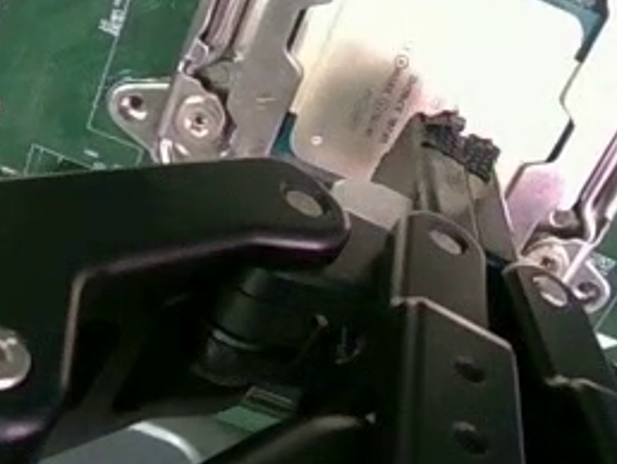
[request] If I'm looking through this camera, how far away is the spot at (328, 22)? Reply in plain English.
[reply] In this image, the depth of the spot at (328, 22) is roughly 158 mm.
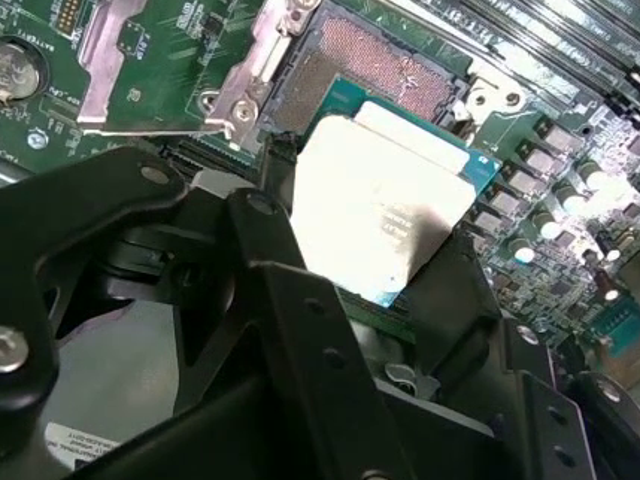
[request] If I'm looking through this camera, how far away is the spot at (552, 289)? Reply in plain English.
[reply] In this image, the depth of the spot at (552, 289) is roughly 261 mm.
